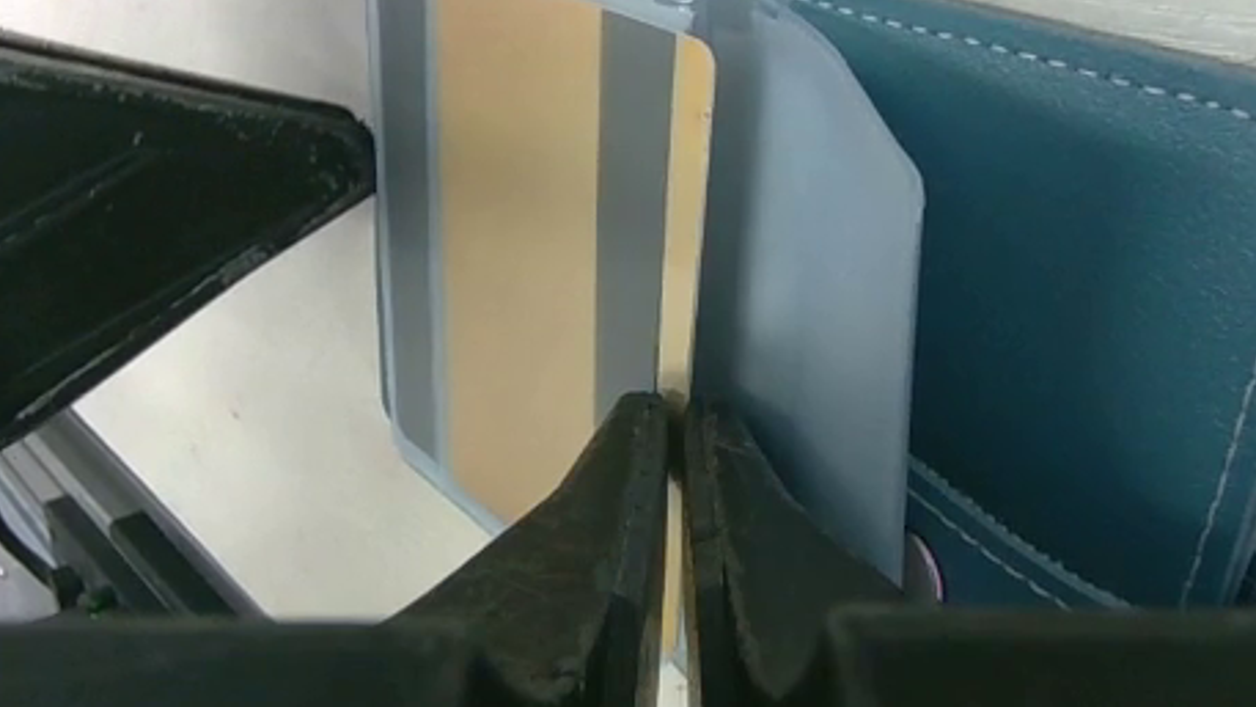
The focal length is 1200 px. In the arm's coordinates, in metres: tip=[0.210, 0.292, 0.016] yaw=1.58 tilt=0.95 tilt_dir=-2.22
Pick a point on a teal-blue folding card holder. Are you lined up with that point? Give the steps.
Teal-blue folding card holder: at (1111, 287)
Where the gripper would land if it went straight down: (746, 397)
Offset right in the image ≈ 0.050 m
Offset up in the image ≈ 0.031 m
Image right, in the arm's axes = (cos(yaw), sin(yaw)) = (cos(1.58), sin(1.58)) = (-0.009, 1.000)
Image up, in the arm's axes = (-sin(yaw), cos(yaw)) = (-1.000, -0.009)
Move = offset right * image right + offset up * image up = 0.050 * (-0.009, 1.000) + 0.031 * (-1.000, -0.009) = (-0.031, 0.050) m
New position = tip + move = (0.210, 0.292) + (-0.031, 0.050) = (0.179, 0.342) m
Distance to move = sqrt((-0.031)^2 + 0.050^2) = 0.059 m
Lined up (within 0.02 m)? 0.059 >= 0.02, so no
